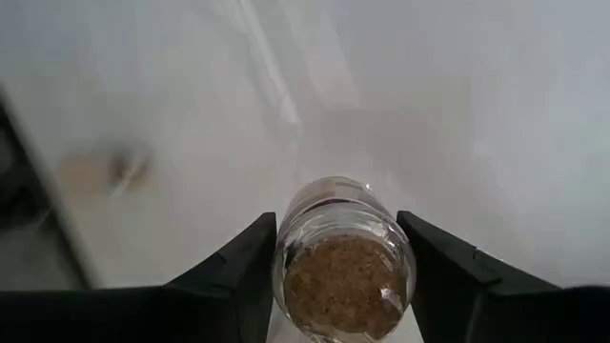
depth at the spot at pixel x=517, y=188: 9.6in
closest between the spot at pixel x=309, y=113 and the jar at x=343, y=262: the jar at x=343, y=262
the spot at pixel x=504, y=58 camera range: 9.1in
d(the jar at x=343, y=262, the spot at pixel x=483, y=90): 8.7in
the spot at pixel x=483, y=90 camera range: 9.3in
